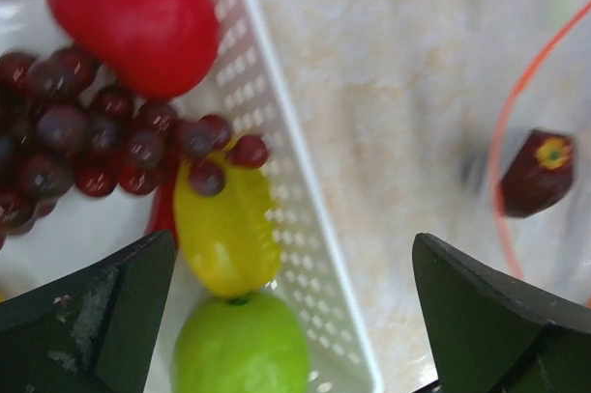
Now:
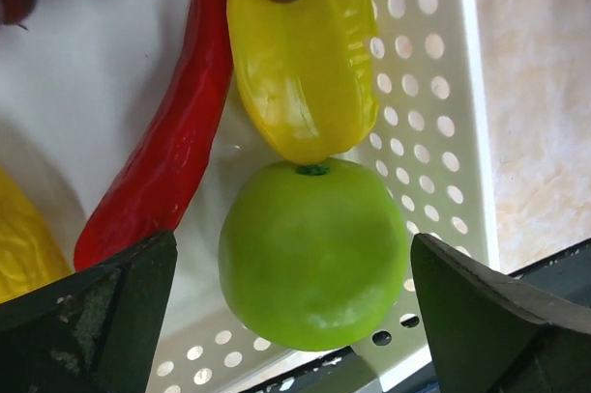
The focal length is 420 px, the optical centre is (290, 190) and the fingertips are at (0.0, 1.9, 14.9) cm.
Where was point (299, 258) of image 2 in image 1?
[223, 365]
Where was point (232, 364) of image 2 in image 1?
out of view
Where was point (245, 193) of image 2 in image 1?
[189, 320]
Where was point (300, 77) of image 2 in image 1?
[222, 240]
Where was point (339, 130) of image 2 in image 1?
[251, 273]
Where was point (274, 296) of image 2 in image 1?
out of view
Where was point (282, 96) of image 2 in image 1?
[212, 252]
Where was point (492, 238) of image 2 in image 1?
[367, 345]
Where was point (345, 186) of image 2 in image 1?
[257, 312]
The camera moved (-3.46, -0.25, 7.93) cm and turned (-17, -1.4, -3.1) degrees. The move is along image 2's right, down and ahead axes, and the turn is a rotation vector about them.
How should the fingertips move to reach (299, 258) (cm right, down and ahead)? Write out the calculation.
In image 1: (223, 365)
Lens distortion: small
Without the rotation = (223, 365) rotated by (17, 1.4, 3.1) degrees = (233, 228)
Shift in x = 233 - 299 = -66 px
Pixels from centre = 233 - 290 = -57 px
Depth = (focal length · move right - pixels from centre · move ahead) / shift = (420 · (-3.46) - (-57) · 7.93) / (-66) = (-1453.2 - (-452.01)) / (-66) = -1001.19 / (-66) = 15.2 cm
Right of the camera = (x - centre x) · depth / focal length = (299 - 290) · 15.2 / 420 = 0.3 cm
Down from the camera = (y - centre y) · depth / focal length = (258 - 190) · 15.2 / 420 = 2.5 cm
Offset = (right, down, depth) - fingertips = (0.3, 2.5, 15.2) - (0.0, 1.9, 14.9) = (0.3, 0.6, 0.3) cm
Between the fingers? yes
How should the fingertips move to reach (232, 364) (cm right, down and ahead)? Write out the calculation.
In image 1: out of view, so can't triangulate
Estimated depth ≈ 18.7 cm
Right of the camera = (x - centre x) · depth / focal length = (232 - 290) · 18.7 / 420 = -2.6 cm
Down from the camera = (y - centre y) · depth / focal length = (364 - 190) · 18.7 / 420 = 7.7 cm
Offset = (right, down, depth) - fingertips = (-2.6, 7.7, 18.7) - (0.0, 1.9, 14.9) = (-2.6, 5.8, 3.8) cm
Between the fingers? no
